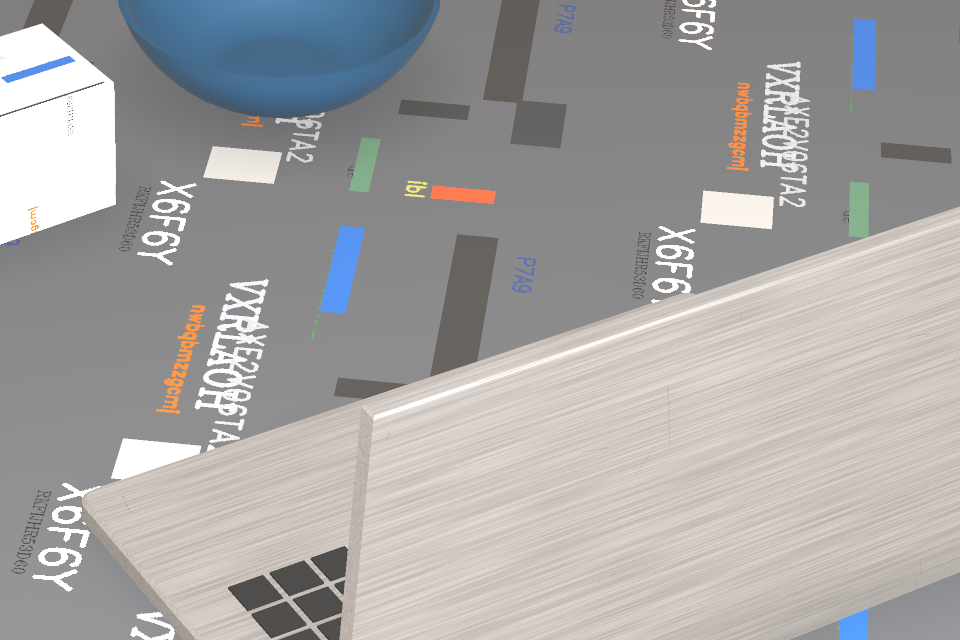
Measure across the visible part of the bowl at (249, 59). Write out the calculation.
Actual size ≈ 12.5 cm
Edge pixels: (149, 59), (410, 59)
Size in the image = 410 − 149 = 261 px
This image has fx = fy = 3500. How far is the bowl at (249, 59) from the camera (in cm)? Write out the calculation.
Depth = focal length × actual size / size in the image = 3500 × 12.5 / 261 = 167.6 cm
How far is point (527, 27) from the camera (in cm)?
179.9
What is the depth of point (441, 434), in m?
1.206
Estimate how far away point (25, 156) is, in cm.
159.7
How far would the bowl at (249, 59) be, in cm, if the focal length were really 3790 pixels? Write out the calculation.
Depth = focal length × actual size / size in the image = 3790 × 12.5 / 261 = 181.5 cm
